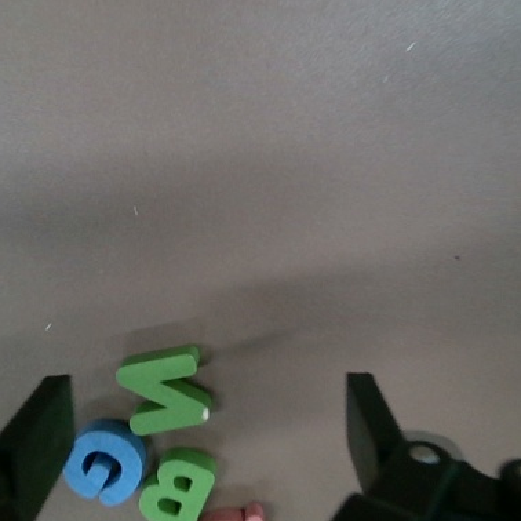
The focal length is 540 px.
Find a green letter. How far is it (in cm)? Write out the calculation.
Position in the image: (178, 405)
Opposite edges: (156, 352), (172, 429)
Apparent span = sqrt((172 - 156)^2 + (429 - 352)^2) = 79 px
Physical span: about 3.1 cm
Distance from the camera = focal length * physical span / apparent span = 540 * 3.1 / 79 = 21.2 cm
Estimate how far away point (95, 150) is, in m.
0.20
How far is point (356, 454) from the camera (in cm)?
13.7
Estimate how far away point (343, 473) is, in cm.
21.8
